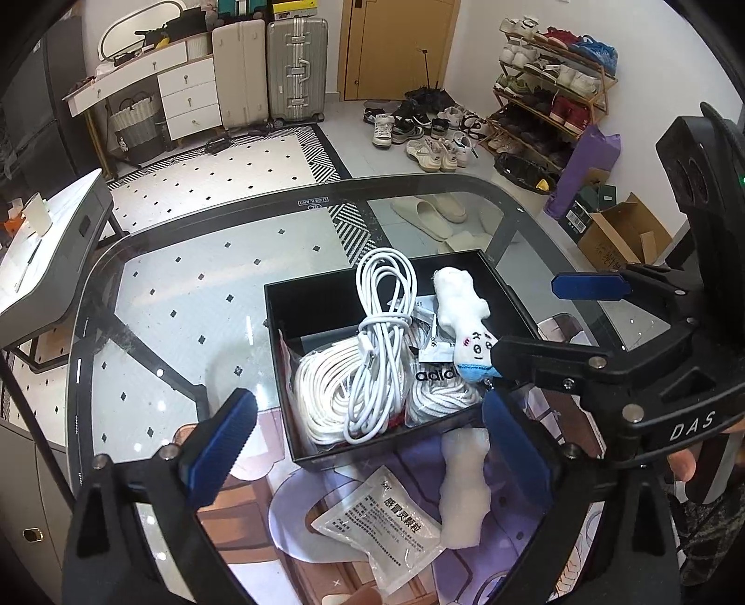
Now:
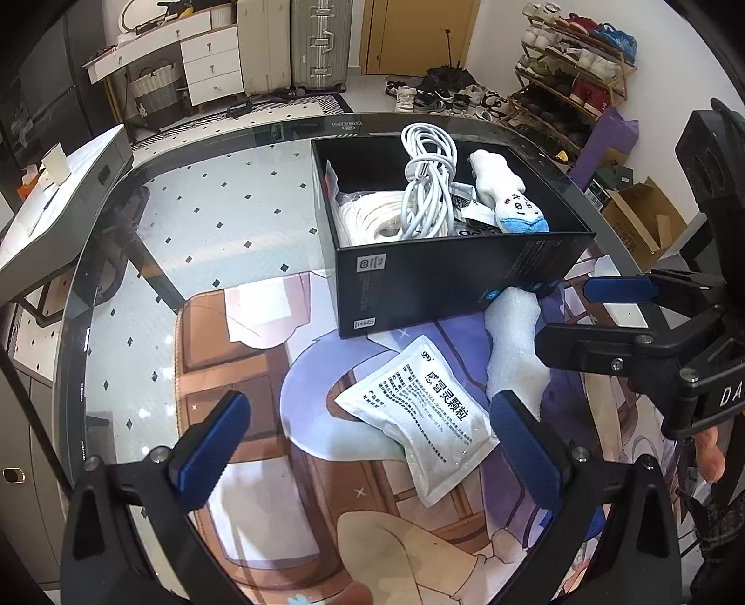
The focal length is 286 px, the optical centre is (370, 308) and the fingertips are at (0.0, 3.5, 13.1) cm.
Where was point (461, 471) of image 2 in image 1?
[414, 569]
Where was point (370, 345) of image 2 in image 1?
[337, 477]
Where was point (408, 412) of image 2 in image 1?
[369, 534]
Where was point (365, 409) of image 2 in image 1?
[335, 533]
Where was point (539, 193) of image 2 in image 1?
[504, 314]
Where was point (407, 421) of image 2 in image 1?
[368, 540]
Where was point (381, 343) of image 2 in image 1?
[346, 474]
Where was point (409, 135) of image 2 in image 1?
[365, 275]
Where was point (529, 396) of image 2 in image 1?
[472, 519]
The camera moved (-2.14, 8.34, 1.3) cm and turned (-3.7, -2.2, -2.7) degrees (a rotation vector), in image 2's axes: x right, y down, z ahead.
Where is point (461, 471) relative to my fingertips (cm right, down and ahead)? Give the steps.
In image 1: (414, 569)
Lens distortion: too large to triangulate
Estimated depth ≈ 12.6 cm
Right of the camera ≈ 4.7 cm
Down from the camera ≈ 8.4 cm
Offset = (right, down, depth) − fingertips = (4.7, 8.4, 12.6) − (0.0, 3.5, 13.1) = (4.7, 4.9, -0.5) cm
If I closed now, would that point be between the fingertips? no
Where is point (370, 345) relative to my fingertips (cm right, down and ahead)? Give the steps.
In image 1: (337, 477)
Lens distortion: too large to triangulate
Estimated depth ≈ 16.9 cm
Right of the camera = (x − centre x) × depth ÷ focal length = (370 − 370) × 16.9 ÷ 286 = 0.0 cm
Down from the camera = (y − centre y) × depth ÷ focal length = (345 − 308) × 16.9 ÷ 286 = 2.2 cm
Offset = (right, down, depth) − fingertips = (0.0, 2.2, 16.9) − (0.0, 3.5, 13.1) = (0.0, -1.3, 3.8) cm
If I closed now, would that point be between the fingertips? no
